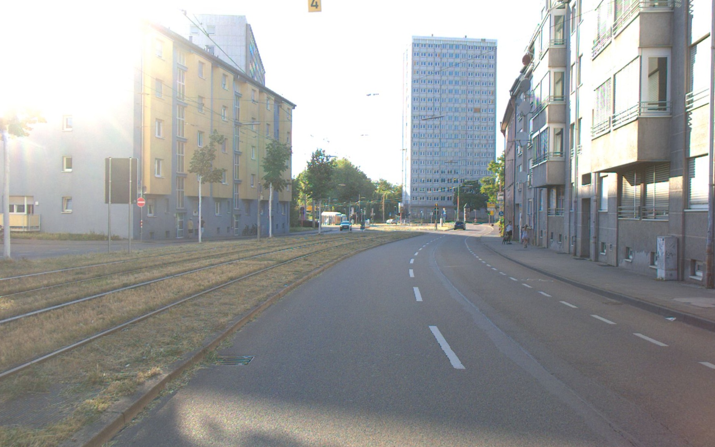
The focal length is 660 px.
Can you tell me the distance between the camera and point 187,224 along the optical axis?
5471cm

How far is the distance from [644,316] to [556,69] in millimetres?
24209

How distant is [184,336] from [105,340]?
33.7 inches

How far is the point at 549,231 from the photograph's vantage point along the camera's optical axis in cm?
3837

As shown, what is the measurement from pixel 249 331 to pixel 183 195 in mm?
47342

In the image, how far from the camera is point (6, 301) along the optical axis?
10.0 meters

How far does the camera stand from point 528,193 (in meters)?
47.4

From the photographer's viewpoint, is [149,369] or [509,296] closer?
[149,369]

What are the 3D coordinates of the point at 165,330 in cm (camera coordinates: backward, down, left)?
(-818, 126, 238)

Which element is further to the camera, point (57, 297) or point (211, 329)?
point (57, 297)

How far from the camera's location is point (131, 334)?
25.5 feet

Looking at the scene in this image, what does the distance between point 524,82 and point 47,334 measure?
42.3m

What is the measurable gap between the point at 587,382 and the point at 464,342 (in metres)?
2.17

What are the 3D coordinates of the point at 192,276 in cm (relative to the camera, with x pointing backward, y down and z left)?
(-1476, 112, 368)

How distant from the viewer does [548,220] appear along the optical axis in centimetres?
3843

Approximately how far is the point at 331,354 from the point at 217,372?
1.43m

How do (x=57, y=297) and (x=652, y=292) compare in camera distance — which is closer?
(x=57, y=297)

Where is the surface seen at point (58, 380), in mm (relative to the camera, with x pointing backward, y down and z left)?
(-5637, 1267, 2539)

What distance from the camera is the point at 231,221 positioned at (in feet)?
210

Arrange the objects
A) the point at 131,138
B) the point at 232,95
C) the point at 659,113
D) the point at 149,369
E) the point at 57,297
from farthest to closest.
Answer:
the point at 232,95, the point at 131,138, the point at 659,113, the point at 57,297, the point at 149,369

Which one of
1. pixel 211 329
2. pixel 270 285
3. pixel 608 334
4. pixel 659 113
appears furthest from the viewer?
pixel 659 113

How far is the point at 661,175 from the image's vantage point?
62.3 ft

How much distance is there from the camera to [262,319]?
9.83 meters
